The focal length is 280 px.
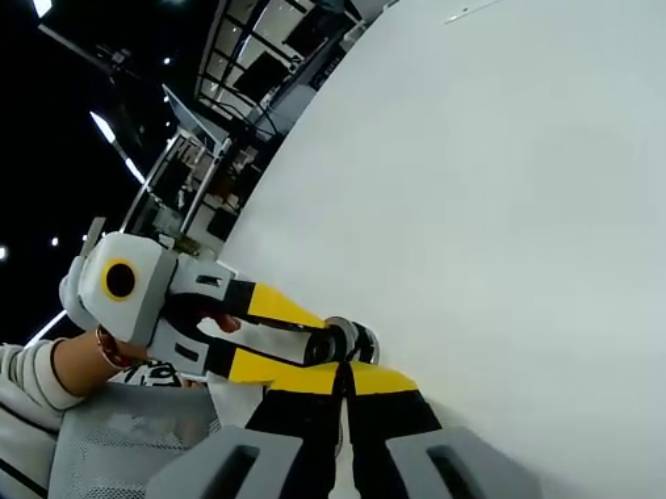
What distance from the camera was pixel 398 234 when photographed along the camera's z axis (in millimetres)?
171

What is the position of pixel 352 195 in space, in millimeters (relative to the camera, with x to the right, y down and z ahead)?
(17, -48, 242)

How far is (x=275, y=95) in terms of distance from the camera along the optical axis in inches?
85.72

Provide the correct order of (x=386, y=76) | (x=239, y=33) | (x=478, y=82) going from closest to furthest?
(x=478, y=82)
(x=386, y=76)
(x=239, y=33)

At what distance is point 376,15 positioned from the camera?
1618mm

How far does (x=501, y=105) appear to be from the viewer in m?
0.14

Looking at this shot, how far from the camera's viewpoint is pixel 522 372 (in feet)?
0.26

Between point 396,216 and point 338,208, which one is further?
point 338,208

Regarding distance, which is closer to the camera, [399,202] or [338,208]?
[399,202]

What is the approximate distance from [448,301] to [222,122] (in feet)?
2.50

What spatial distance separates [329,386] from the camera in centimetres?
8.4

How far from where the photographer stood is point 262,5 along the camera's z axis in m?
2.60

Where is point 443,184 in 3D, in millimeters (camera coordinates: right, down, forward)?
(68, -39, 158)

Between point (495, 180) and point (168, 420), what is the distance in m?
0.38

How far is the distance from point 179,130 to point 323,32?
13.175 ft

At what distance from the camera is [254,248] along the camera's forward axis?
0.39 m

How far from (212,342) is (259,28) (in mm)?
4482
